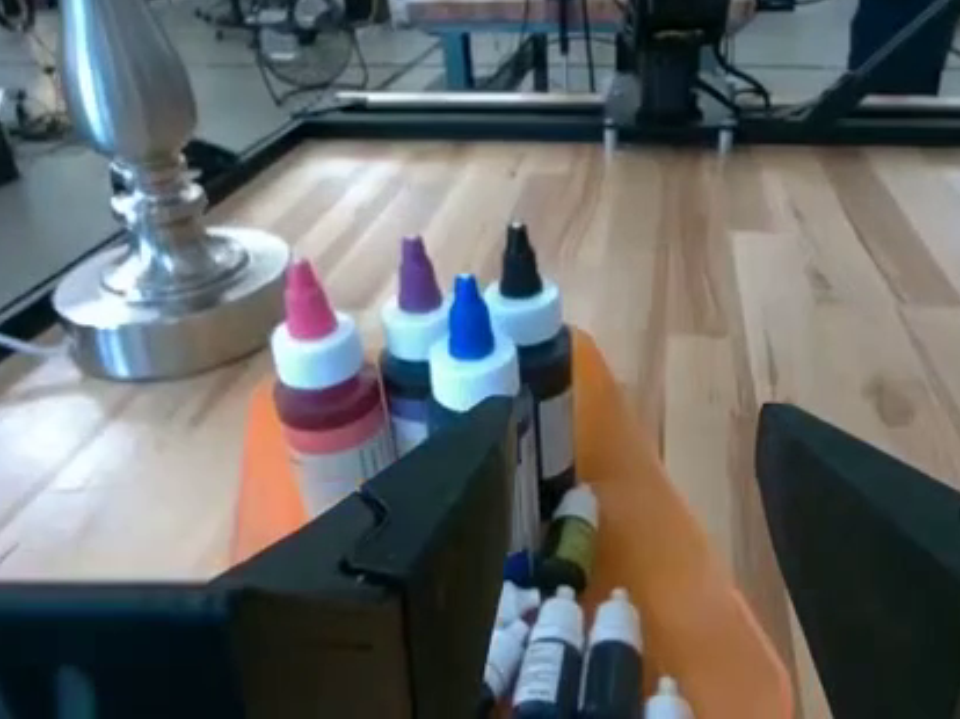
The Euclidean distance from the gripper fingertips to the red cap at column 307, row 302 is 0.168 m.
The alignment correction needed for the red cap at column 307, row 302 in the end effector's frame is 0.100 m to the left and 0.026 m down.
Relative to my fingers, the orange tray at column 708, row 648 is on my right.
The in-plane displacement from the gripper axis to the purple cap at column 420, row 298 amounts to 0.066 m to the left and 0.029 m down.
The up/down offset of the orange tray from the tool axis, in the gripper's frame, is 0.132 m down.
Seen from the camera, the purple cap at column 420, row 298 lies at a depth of 0.259 m.
